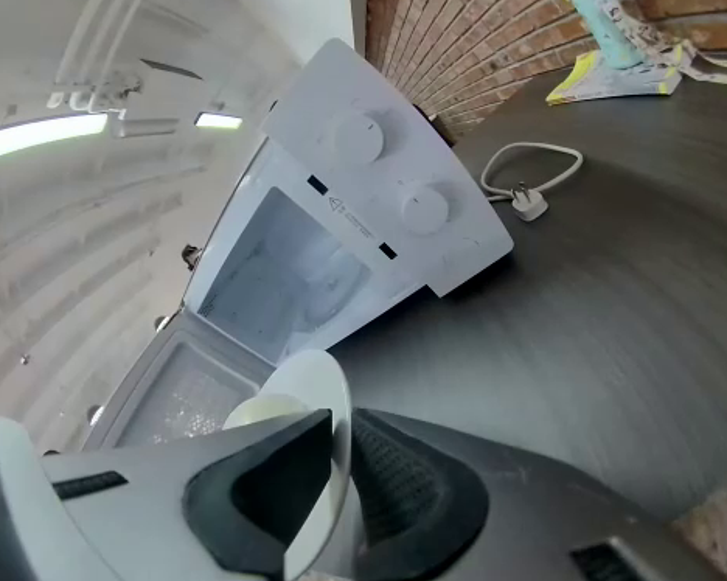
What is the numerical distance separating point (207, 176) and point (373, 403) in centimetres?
548.7

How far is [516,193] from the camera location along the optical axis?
0.845 feet

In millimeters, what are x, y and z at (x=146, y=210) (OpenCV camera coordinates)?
(-3822, -1468, 3063)

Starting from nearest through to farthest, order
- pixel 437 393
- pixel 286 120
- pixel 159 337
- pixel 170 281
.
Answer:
pixel 286 120 < pixel 437 393 < pixel 159 337 < pixel 170 281

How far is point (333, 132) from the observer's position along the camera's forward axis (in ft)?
0.504

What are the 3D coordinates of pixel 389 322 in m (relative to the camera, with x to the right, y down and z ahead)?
(0.036, 0.044, 0.324)

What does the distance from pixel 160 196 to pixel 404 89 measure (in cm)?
437.7

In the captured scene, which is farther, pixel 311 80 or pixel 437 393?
pixel 437 393

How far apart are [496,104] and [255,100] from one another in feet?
14.377

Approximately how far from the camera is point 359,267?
407mm

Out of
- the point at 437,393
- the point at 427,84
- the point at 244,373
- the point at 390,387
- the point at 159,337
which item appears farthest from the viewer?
the point at 427,84

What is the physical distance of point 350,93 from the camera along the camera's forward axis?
14.4 cm

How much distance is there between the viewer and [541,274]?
0.638ft

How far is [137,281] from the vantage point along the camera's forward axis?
3597 mm

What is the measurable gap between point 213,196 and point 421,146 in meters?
5.437

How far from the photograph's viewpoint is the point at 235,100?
2.781 m

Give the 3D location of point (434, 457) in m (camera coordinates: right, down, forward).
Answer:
(0.023, 0.052, 0.062)

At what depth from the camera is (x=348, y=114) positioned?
0.152 metres

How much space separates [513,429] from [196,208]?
5.674 metres

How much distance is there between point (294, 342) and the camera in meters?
0.424

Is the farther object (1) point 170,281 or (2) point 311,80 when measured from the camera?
(1) point 170,281

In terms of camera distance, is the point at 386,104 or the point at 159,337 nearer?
the point at 386,104

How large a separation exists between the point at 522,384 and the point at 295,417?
0.161 meters
